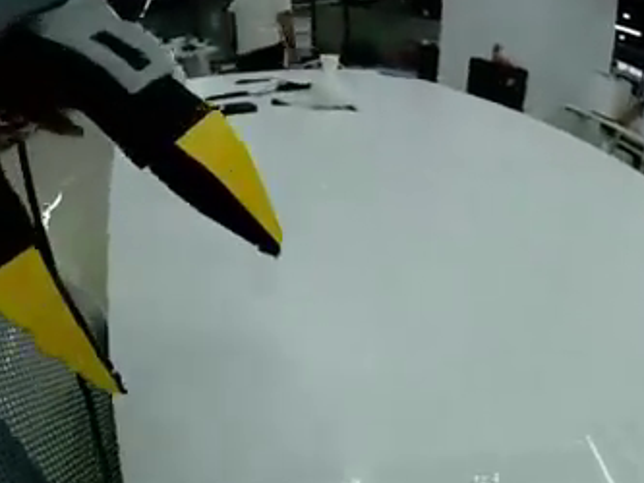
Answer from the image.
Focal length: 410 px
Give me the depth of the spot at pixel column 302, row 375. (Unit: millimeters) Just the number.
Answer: 228
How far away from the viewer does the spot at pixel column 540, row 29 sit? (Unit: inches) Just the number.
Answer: 78.7
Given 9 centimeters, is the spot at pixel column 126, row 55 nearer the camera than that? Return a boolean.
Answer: false
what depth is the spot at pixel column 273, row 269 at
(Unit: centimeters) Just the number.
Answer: 32.1
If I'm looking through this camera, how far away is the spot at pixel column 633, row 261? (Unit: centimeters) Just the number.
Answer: 39.9
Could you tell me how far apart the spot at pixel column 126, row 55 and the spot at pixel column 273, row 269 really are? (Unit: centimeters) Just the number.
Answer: 22.3
